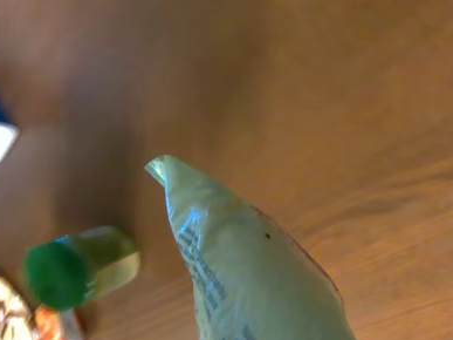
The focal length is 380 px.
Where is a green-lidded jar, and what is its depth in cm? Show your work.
Pixel: (80, 265)
Edge pixels: (71, 236), (94, 298)
Apparent size = √((94 − 71)² + (298 − 236)²) = 66 px
Actual size ≈ 6.3 cm
Depth = focal length × actual size / apparent size = 380 × 6.3 / 66 = 36.3 cm
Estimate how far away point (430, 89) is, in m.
0.234
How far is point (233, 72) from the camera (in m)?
0.297
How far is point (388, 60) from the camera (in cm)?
24.2
